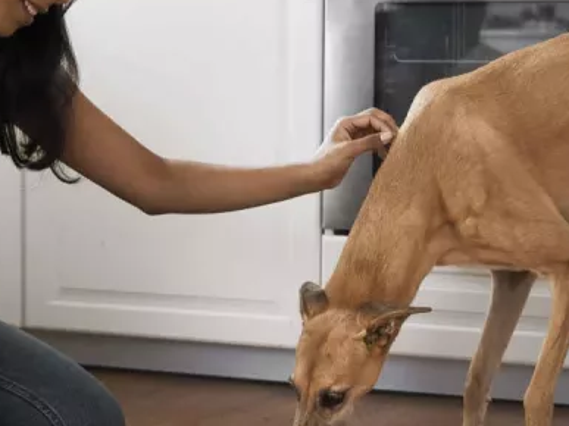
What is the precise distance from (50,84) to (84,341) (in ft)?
4.66

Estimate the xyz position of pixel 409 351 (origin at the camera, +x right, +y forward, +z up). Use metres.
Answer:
(0.27, 3.30, -0.30)

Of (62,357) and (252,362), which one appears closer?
(62,357)

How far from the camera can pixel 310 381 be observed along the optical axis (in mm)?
2265

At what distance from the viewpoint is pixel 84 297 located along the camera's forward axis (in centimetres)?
359

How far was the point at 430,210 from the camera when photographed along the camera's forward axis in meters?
2.41

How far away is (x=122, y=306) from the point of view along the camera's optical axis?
3553 millimetres

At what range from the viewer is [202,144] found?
11.3 feet

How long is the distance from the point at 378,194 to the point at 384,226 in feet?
0.19

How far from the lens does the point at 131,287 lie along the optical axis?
11.6ft

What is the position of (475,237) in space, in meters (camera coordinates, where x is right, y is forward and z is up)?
(0.30, 2.42, -0.04)

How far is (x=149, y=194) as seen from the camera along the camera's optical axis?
2.50 meters

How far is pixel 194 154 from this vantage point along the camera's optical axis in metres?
3.46

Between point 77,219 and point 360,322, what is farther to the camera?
point 77,219

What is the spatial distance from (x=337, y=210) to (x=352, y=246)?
3.03 feet

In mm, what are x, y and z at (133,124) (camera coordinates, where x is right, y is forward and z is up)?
(-352, 3520, 207)

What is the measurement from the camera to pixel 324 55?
3.32 meters

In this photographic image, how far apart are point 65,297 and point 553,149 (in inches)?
60.0

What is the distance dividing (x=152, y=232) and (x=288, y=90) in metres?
0.47

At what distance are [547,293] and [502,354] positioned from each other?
0.61 m
